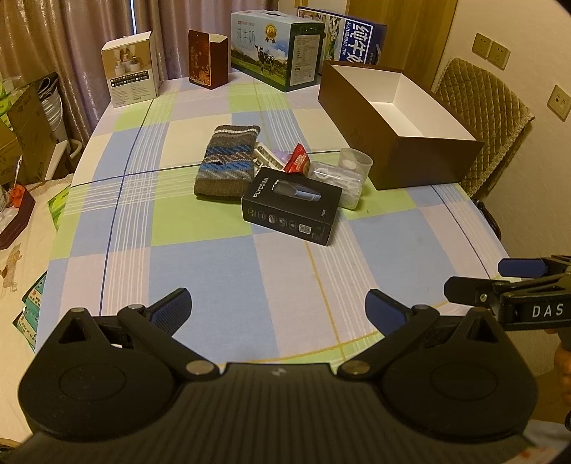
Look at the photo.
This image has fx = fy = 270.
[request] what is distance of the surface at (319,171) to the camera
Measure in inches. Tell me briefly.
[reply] Somewhere near 15.3 inches.
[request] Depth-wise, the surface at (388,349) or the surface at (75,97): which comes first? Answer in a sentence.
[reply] Pretty sure it's the surface at (388,349).
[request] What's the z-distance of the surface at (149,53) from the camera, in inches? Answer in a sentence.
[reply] The depth is 20.0 inches.
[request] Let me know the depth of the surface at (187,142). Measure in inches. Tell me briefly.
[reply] Looks like 19.6 inches.
